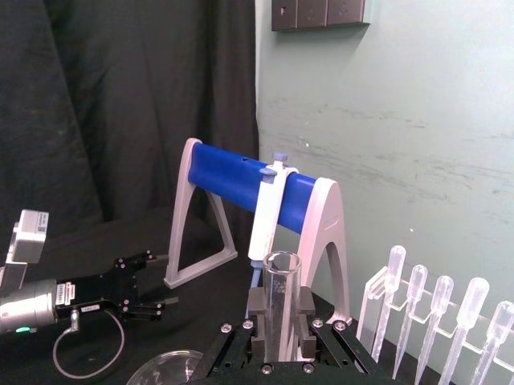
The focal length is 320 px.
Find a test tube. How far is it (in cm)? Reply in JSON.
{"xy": [283, 265], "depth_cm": 14.5}
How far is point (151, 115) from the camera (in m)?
0.83
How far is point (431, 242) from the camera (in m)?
0.71
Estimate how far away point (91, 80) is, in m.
0.72
